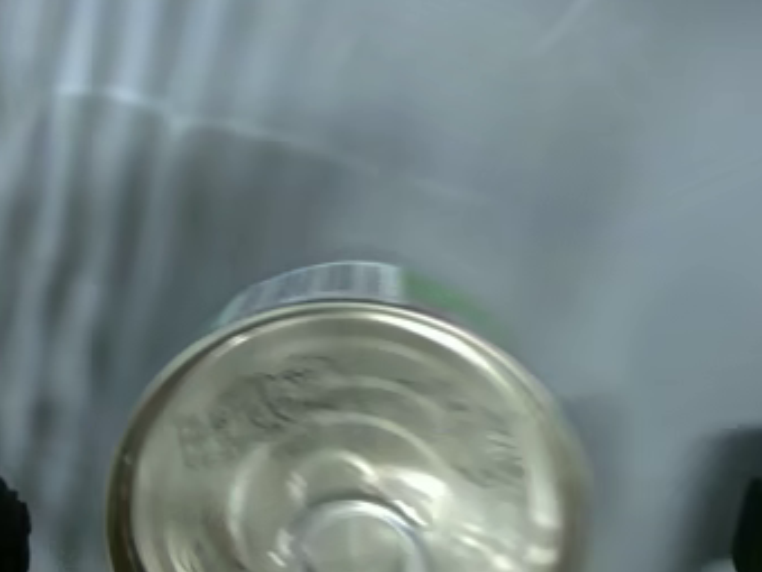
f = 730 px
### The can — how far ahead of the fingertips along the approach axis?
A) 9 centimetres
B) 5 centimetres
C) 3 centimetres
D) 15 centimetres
C

